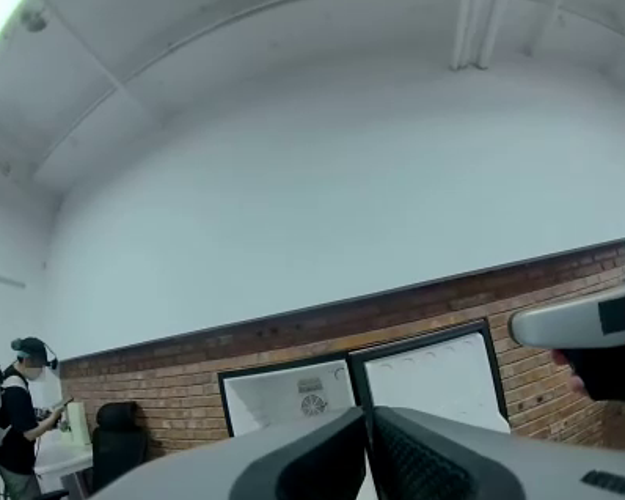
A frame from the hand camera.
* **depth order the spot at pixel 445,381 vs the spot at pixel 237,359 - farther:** The spot at pixel 237,359
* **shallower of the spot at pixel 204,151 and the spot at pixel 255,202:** The spot at pixel 255,202
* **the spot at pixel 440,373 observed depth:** 463 mm
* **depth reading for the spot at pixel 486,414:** 397 mm
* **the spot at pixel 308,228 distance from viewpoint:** 1034 mm
